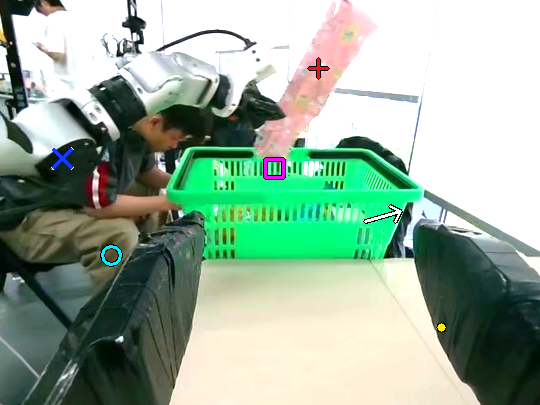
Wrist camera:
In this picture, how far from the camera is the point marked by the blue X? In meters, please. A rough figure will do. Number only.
0.35

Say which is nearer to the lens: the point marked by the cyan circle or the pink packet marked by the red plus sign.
pink packet marked by the red plus sign

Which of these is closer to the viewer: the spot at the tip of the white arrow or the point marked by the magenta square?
spot at the tip of the white arrow

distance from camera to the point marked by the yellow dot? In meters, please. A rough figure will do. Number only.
0.08

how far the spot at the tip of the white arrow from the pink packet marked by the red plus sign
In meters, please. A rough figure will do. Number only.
0.26

